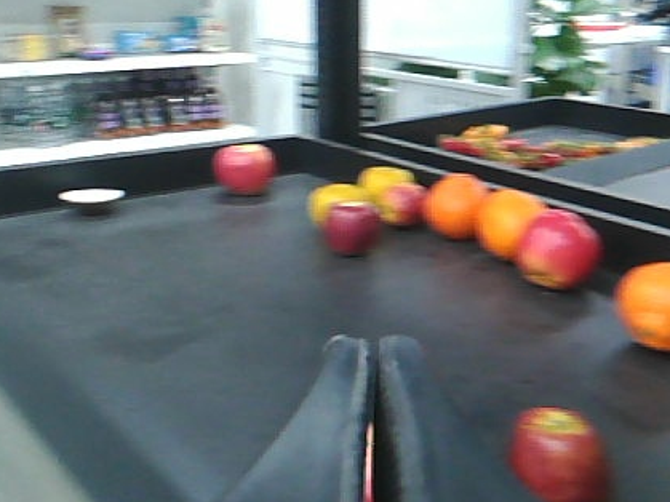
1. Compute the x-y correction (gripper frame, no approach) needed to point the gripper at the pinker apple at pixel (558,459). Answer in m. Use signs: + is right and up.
(0.123, -0.267)
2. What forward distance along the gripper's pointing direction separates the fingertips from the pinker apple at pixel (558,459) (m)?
0.310
